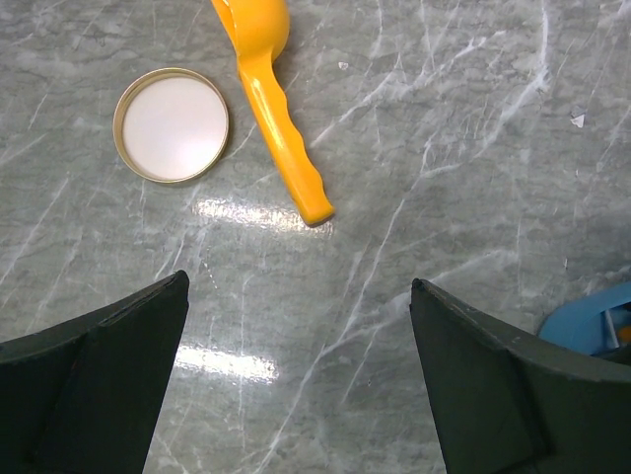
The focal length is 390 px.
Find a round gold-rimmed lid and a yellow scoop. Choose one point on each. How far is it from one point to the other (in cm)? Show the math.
Round gold-rimmed lid: at (170, 127), depth ≈ 28.7 cm
Yellow scoop: at (254, 24), depth ≈ 23.9 cm
Gap across the image ≈ 8.7 cm
Depth gap = 28.7 - 23.9 = 4.8 cm
Total distance = sqrt(gap across the image^2 + depth gap^2) = sqrt(8.7^2 + 4.8^2) = 9.9 cm
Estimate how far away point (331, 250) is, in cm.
27.9
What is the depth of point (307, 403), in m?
0.273
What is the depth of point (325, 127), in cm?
28.5
